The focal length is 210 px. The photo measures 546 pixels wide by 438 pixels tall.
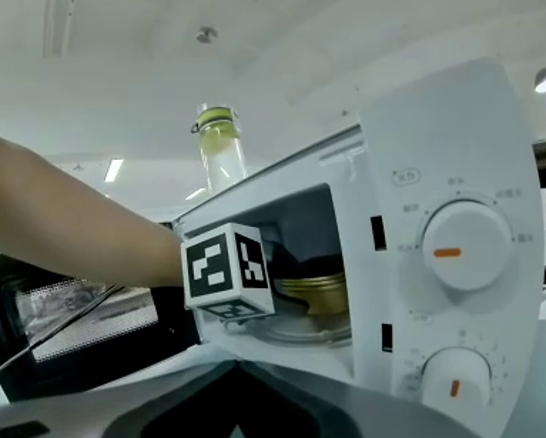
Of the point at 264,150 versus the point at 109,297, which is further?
the point at 264,150

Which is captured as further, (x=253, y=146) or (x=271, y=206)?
(x=253, y=146)

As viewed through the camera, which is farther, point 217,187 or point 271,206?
point 217,187

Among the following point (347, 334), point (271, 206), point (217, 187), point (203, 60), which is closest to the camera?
point (271, 206)

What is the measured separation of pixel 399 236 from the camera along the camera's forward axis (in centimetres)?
11.0

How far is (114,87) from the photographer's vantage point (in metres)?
1.941

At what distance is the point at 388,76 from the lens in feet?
12.000

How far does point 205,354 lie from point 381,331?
0.966 feet

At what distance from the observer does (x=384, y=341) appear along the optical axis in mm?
142

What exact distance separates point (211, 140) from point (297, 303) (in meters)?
0.294

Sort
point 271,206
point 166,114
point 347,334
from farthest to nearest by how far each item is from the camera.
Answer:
point 166,114, point 347,334, point 271,206

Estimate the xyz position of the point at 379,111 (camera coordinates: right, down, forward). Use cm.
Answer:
(5.9, -5.9, 11.1)

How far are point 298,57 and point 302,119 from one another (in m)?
1.496

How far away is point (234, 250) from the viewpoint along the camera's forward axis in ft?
0.601

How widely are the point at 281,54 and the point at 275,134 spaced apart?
4.341 ft

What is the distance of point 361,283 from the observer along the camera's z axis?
6.14 inches

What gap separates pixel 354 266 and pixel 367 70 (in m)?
4.659

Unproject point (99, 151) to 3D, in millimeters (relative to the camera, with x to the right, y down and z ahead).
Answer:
(-1739, -758, 1789)

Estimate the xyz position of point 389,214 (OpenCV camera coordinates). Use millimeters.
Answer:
(64, -4, 114)

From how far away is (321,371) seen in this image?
19.4cm

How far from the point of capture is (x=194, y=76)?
2.726m

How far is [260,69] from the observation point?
3.250m

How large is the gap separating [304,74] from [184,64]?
2024 mm
